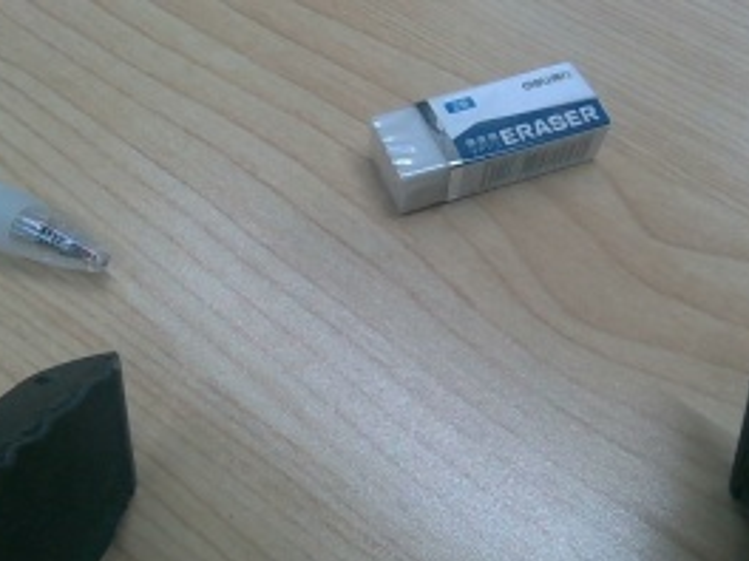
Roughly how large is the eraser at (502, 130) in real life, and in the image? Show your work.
True span ≈ 4.4 cm
Endpoints: (380, 167), (601, 102)
Apparent span = √((601 − 380)² + (167 − 102)²) = 230 px
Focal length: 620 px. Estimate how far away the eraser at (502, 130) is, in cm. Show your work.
Distance from the camera = focal length × true span ÷ apparent span = 620 × 4.4 ÷ 230 = 11.9 cm
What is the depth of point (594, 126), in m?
0.116
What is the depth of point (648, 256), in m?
0.115
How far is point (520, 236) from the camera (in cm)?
11.8
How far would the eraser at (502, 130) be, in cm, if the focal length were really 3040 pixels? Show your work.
Distance from the camera = focal length × true span ÷ apparent span = 3040 × 4.4 ÷ 230 = 58.2 cm
